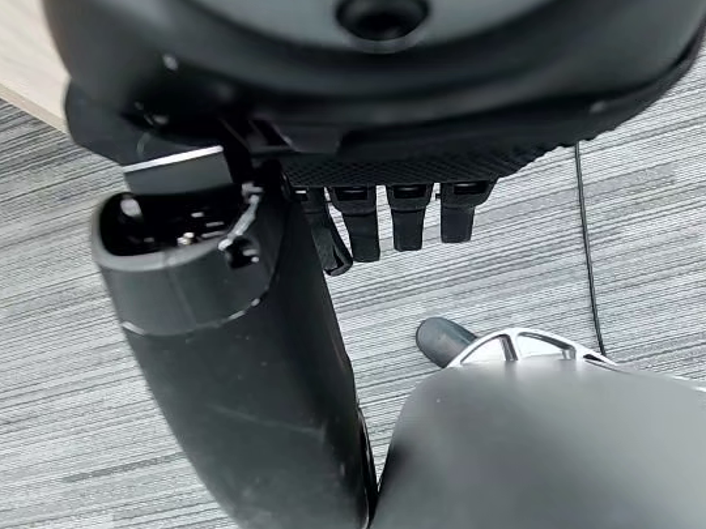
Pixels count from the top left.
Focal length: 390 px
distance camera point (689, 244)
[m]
0.553 meters from the camera.
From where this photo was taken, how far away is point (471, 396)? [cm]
The depth is 10.7 centimeters.
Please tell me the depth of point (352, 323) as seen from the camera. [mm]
613 millimeters.
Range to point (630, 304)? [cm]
Approximately 55.6 centimeters.
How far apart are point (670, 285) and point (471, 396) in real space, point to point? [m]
0.611 meters
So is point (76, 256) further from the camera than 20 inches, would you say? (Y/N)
Y.
